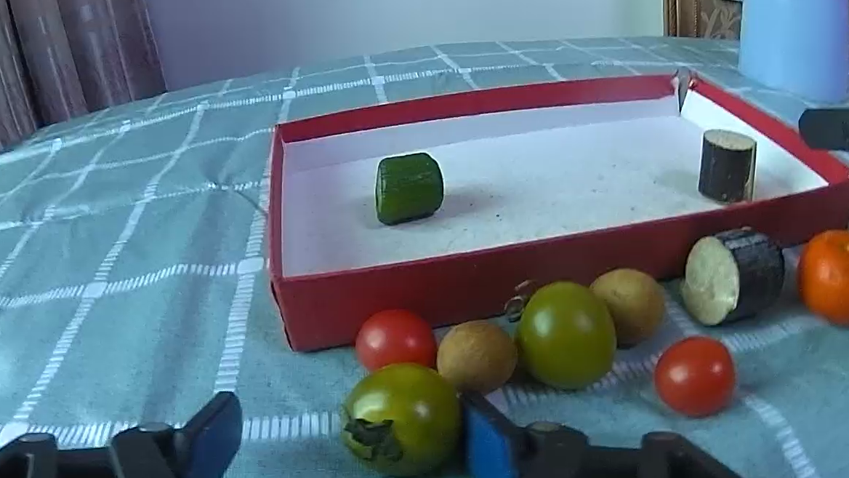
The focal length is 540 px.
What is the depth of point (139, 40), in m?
1.234
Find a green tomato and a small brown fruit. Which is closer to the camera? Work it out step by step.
Green tomato: pixel (400, 415), depth ≈ 13.7 cm
Small brown fruit: pixel (477, 353), depth ≈ 16.5 cm
Comparison: 13.7 < 16.5
Closer: green tomato
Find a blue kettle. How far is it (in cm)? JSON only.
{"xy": [789, 51], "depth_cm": 40.5}
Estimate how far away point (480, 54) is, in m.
0.605
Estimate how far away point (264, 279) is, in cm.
25.5
